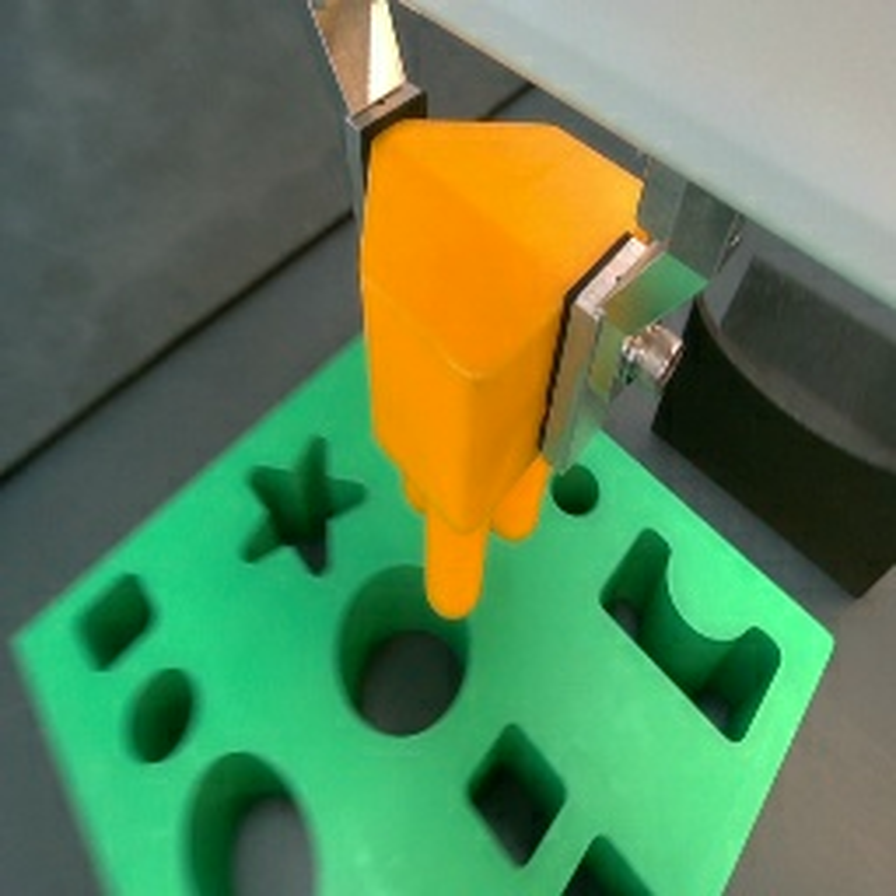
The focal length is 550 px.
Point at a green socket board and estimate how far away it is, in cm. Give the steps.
Pixel: (631, 698)
Edge pixels: (36, 621), (813, 621)
Size in pixels = 813 - 36 = 777 px
True size ≈ 31.4 cm
Distance = focal length × true size / size in pixels = 550 × 31.4 / 777 = 22.2 cm
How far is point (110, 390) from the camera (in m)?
0.345
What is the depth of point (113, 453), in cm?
32.7
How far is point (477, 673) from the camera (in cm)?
20.9
